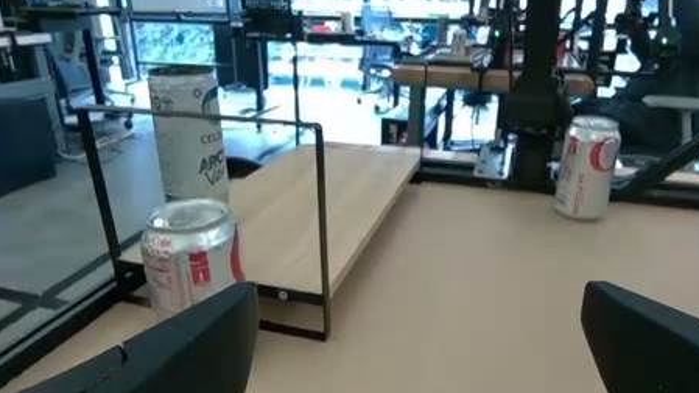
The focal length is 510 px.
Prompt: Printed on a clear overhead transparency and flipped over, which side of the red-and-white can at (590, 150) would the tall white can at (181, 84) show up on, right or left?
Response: right

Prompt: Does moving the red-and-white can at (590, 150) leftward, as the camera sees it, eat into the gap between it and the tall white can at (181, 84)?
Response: yes

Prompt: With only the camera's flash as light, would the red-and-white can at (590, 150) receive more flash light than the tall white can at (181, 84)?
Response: no

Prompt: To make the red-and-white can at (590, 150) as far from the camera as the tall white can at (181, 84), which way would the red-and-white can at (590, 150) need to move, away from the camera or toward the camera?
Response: toward the camera

